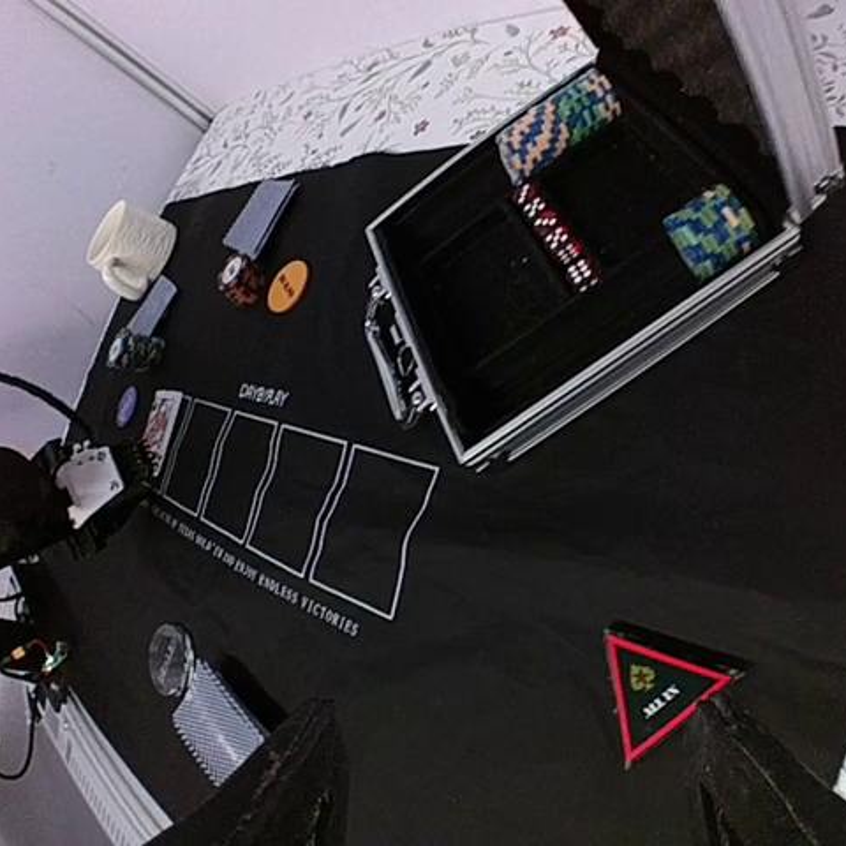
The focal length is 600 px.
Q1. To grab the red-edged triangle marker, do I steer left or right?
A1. right

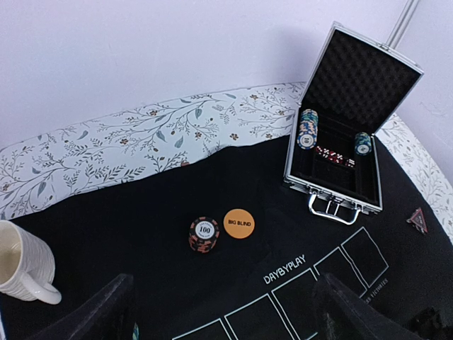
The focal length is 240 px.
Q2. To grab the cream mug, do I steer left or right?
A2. left

